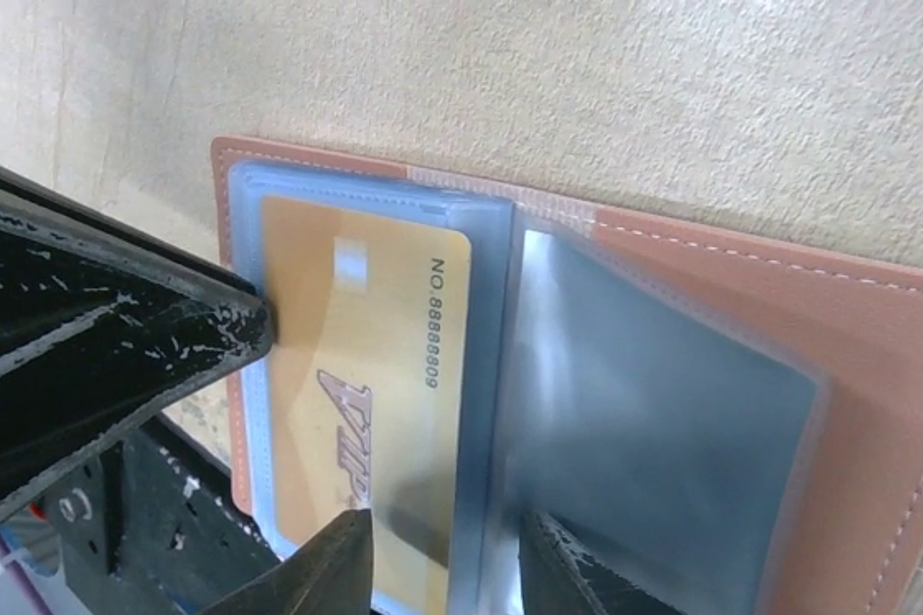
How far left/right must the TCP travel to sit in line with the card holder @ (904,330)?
The left/right displacement of the card holder @ (904,330) relative to the tool tip is 2.5 in to the right.
